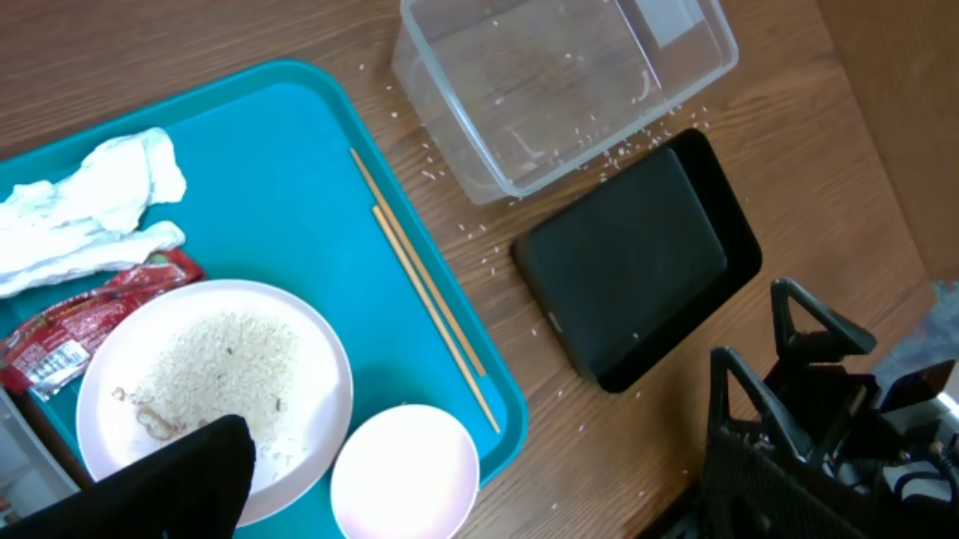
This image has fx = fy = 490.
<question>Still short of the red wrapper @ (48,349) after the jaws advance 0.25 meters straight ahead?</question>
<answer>no</answer>
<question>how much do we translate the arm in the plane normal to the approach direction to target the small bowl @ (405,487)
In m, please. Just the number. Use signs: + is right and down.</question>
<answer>[-0.065, 0.281]</answer>
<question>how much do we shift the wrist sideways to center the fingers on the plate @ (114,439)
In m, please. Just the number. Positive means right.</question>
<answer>-0.262</answer>
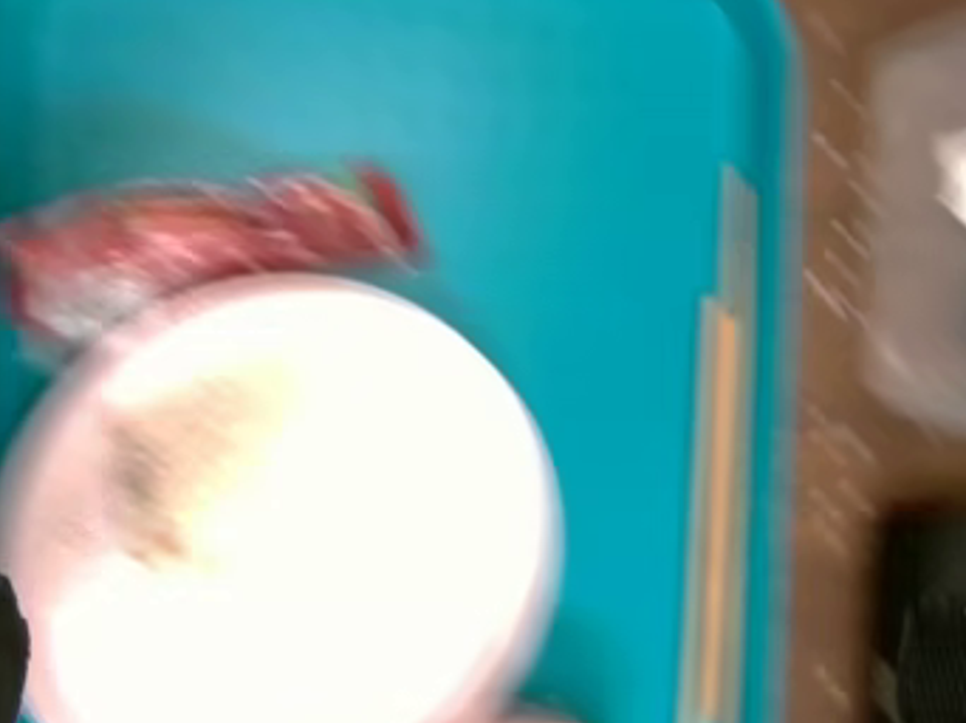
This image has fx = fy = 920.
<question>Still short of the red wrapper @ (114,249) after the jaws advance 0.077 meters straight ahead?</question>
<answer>yes</answer>
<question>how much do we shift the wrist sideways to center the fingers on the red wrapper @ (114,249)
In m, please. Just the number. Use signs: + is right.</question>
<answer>-0.107</answer>
